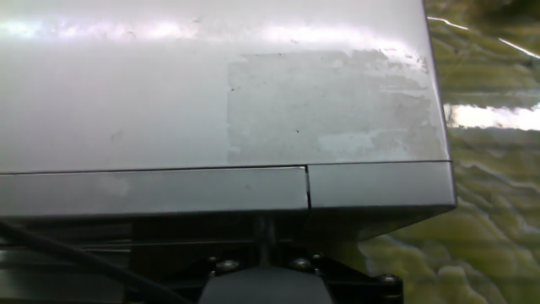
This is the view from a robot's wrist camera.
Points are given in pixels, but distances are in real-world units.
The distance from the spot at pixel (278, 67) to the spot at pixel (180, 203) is 9.4 cm.
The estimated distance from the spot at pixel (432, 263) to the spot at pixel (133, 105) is 38.3 cm.
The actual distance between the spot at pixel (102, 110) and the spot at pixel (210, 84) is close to 6.3 cm.
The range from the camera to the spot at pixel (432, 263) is 44.5 cm.
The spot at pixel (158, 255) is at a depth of 45.5 cm.
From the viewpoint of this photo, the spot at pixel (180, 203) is 20.3 cm away.
